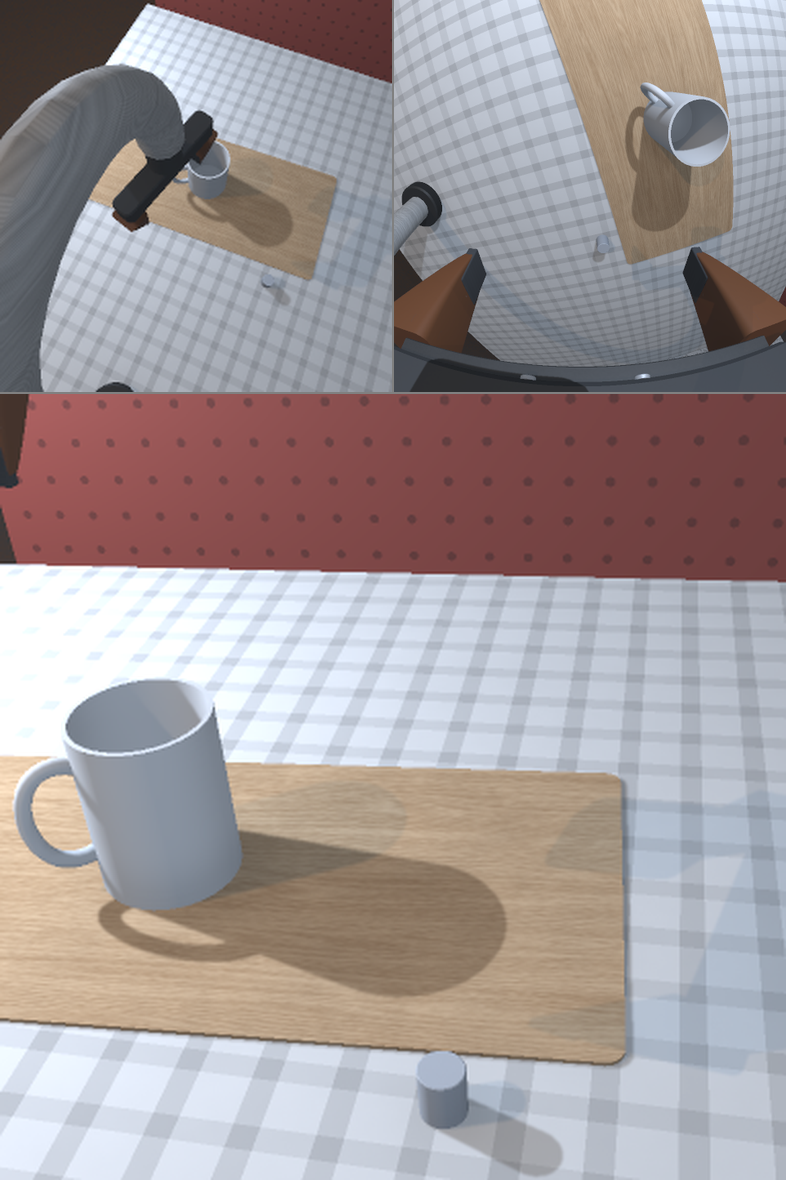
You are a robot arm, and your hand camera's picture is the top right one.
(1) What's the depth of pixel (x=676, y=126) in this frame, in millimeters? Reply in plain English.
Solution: The camera depth at pixel (x=676, y=126) is 347 millimetres.
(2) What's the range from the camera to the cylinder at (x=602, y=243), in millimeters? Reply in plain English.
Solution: The camera is separated from the cylinder at (x=602, y=243) by 414 millimetres.
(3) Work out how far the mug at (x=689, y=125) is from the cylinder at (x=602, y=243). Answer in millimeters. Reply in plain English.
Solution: The 3D distance between the mug at (x=689, y=125) and the cylinder at (x=602, y=243) comes to 250 millimetres.
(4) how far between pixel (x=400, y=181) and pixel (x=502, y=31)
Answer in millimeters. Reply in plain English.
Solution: The segment joining pixel (x=400, y=181) and pixel (x=502, y=31) has a length of 340 millimetres.
